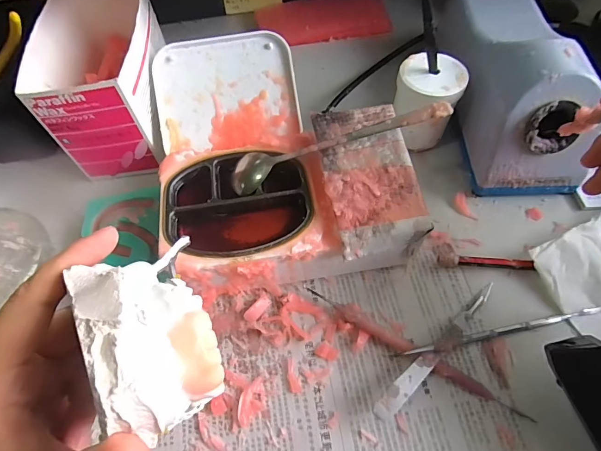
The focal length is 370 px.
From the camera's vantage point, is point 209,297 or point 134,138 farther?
point 134,138

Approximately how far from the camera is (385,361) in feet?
0.89

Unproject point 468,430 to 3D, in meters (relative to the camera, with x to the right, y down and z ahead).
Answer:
(0.111, 0.136, 0.248)

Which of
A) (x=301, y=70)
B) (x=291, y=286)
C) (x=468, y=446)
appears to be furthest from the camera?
(x=301, y=70)

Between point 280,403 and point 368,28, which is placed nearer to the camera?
point 280,403

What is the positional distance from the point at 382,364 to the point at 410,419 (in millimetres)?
38

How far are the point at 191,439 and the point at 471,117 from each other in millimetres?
347

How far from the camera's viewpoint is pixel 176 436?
0.25 metres

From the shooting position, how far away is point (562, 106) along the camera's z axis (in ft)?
0.95

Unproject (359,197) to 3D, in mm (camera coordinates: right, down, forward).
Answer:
(42, -20, 266)

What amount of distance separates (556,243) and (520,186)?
0.06 m

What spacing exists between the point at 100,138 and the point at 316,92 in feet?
0.75

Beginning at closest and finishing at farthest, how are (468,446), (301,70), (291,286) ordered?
(468,446) < (291,286) < (301,70)

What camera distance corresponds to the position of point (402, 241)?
0.862 feet

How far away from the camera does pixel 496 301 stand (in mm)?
292

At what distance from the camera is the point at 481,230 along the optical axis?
0.32 metres

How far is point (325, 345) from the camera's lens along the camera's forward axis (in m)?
0.27

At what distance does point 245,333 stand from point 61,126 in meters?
0.23

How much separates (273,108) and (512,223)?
0.23m

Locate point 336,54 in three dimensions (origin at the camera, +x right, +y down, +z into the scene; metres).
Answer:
(0.042, -0.205, 0.456)

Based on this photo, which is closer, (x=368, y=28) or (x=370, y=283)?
(x=370, y=283)

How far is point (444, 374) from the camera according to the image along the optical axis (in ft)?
0.85

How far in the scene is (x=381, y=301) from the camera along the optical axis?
0.964ft
